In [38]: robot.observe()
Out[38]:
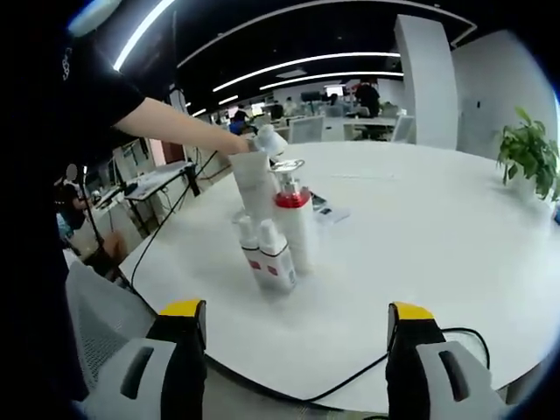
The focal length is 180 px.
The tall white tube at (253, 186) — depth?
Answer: around 0.7 feet
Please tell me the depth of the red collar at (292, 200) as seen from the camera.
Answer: around 0.7 feet
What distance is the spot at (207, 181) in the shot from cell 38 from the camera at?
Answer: around 11.0 feet
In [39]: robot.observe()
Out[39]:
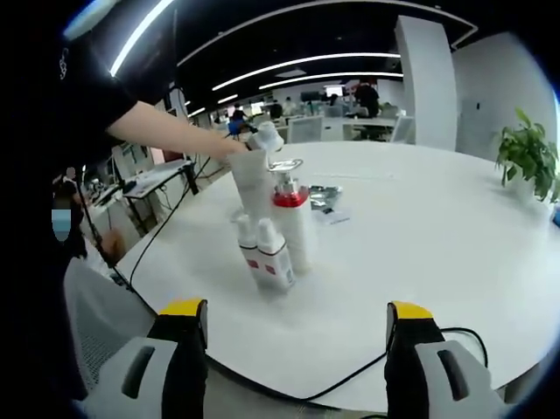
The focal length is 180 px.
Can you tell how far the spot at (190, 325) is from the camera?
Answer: around 0.2 feet
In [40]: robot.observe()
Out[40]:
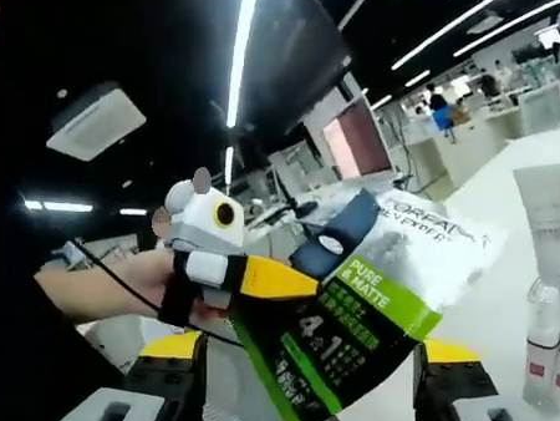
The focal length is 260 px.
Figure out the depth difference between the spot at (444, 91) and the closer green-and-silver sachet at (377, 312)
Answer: around 12.5 feet
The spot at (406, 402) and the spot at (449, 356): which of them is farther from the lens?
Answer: the spot at (406, 402)
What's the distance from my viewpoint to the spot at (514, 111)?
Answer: around 4.9 feet
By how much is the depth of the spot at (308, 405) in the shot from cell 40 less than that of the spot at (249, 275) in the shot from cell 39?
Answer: 0.6 feet
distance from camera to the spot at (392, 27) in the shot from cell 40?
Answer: around 10.8 feet
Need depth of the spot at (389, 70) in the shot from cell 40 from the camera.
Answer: around 14.3 feet
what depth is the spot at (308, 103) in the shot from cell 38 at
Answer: around 14.6 feet
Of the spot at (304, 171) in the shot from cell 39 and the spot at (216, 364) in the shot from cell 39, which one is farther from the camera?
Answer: the spot at (304, 171) in the shot from cell 39
